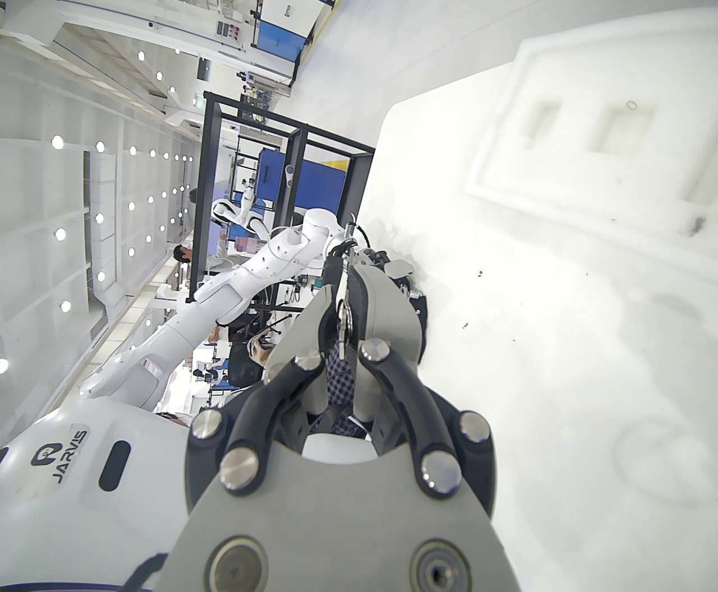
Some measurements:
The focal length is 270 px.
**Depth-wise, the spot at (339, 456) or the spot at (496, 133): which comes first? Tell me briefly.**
The spot at (496, 133).

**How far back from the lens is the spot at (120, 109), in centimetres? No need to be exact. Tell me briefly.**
About 434 centimeters.

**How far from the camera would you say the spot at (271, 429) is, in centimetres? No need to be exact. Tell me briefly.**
Roughly 7 centimeters from the viewpoint.

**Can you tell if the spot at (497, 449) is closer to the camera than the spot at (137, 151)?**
Yep.

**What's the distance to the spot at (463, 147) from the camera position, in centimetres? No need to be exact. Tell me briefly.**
Somewhere near 45 centimeters.

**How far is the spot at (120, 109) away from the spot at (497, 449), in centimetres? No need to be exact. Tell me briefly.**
I get 669 centimeters.

